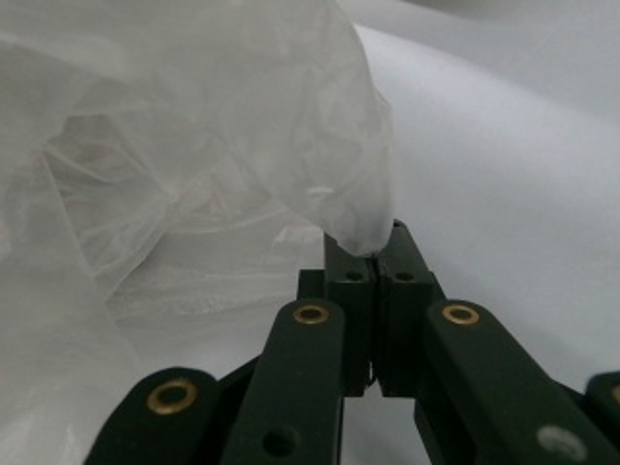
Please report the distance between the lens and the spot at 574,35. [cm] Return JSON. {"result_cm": 13.7}
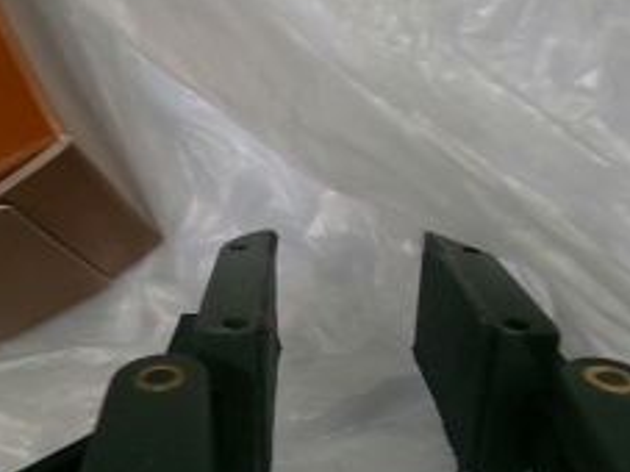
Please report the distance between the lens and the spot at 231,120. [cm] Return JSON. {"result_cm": 14.5}
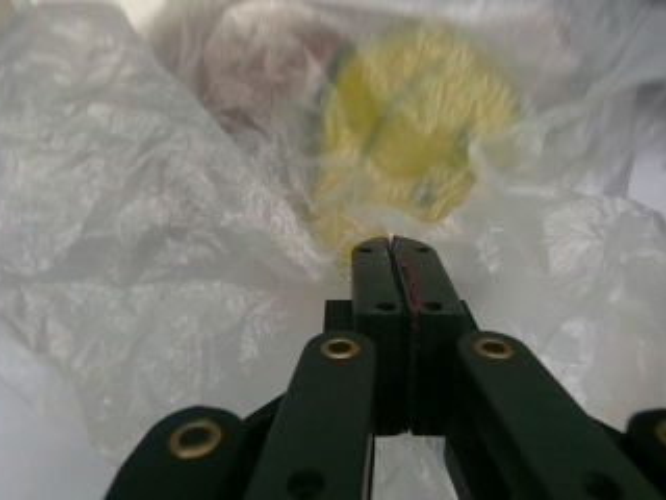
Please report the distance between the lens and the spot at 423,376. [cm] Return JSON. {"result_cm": 8.2}
